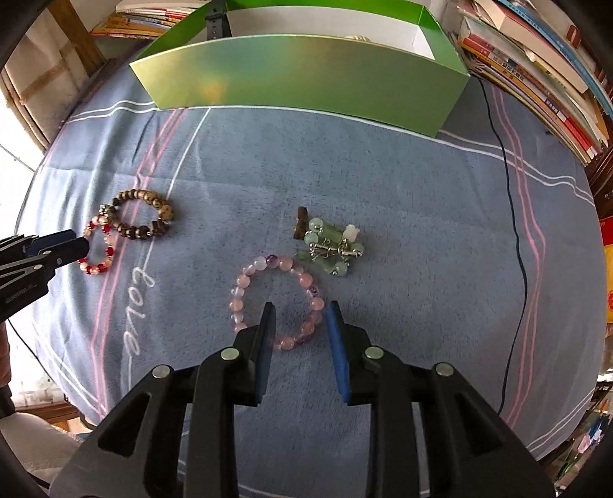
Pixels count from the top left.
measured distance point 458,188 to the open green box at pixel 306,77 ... 14.2 cm
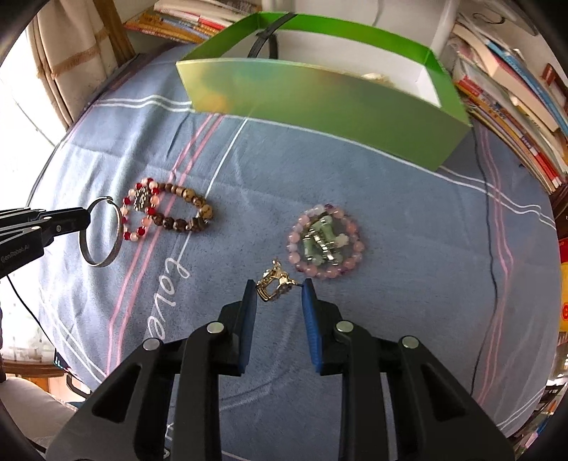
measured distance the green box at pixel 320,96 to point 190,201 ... 14.0 cm
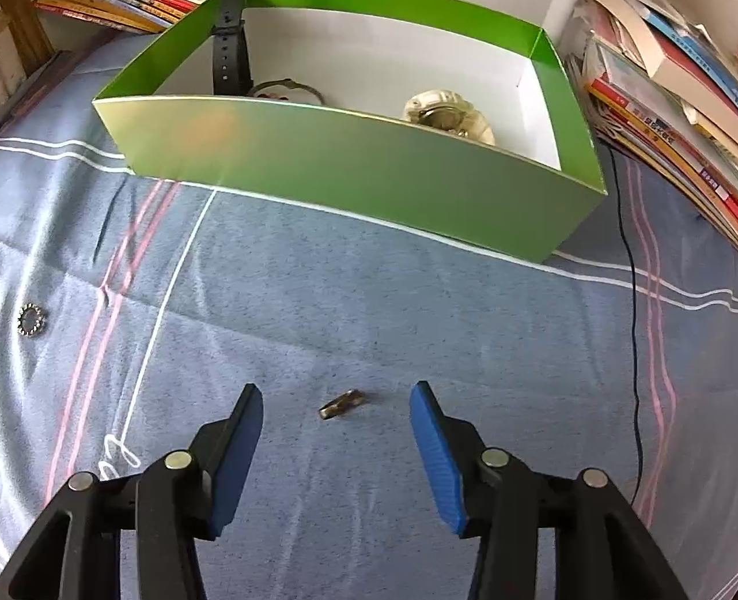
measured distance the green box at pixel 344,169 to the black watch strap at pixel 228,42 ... 12.6 cm
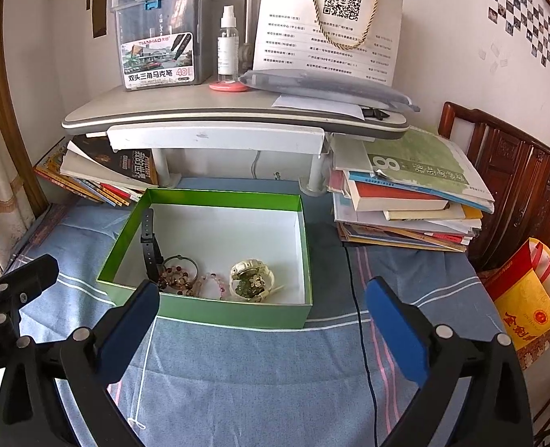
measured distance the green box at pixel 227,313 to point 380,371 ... 21.8 cm
